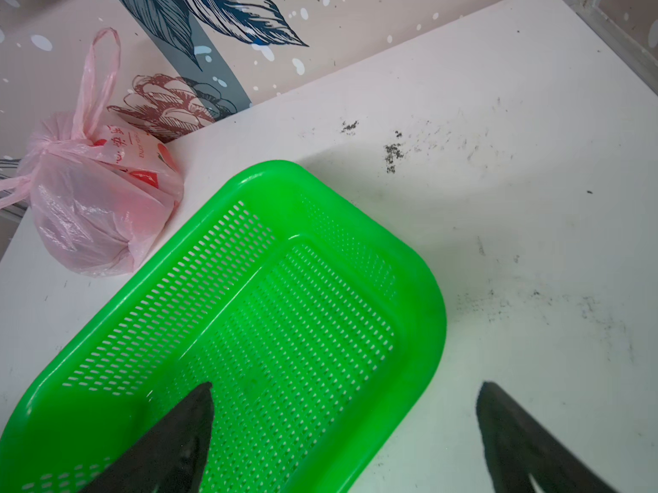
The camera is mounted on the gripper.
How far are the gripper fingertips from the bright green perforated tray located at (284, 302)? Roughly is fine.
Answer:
0.25 m.
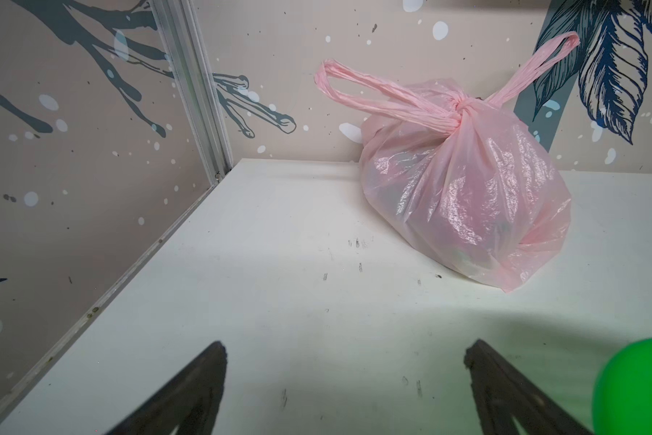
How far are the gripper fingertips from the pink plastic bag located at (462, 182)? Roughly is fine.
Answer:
0.19 m.
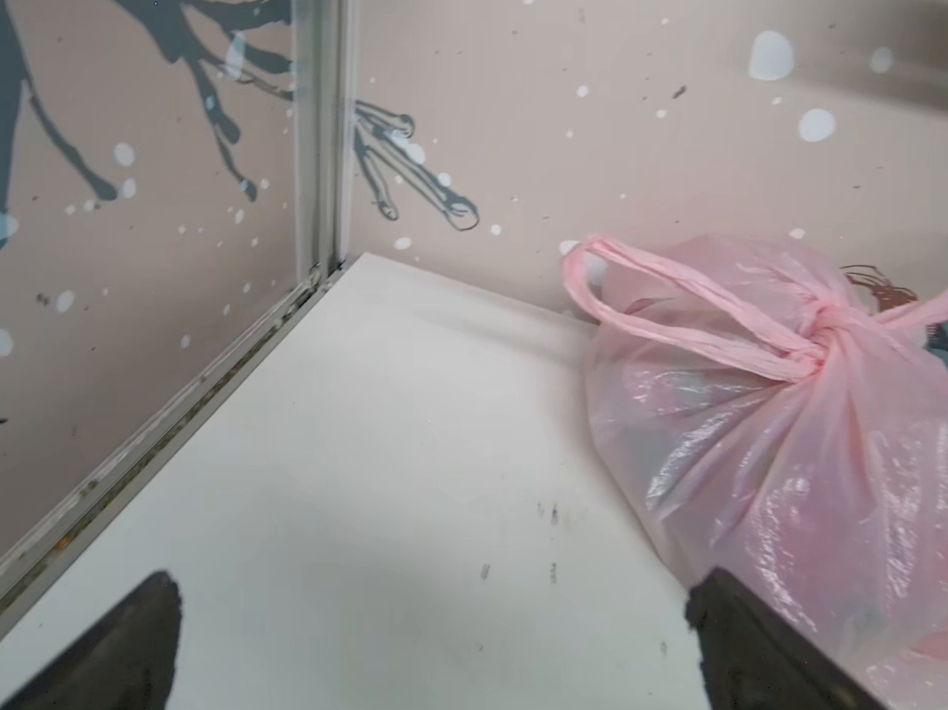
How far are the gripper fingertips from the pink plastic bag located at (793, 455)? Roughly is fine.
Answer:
0.24 m.
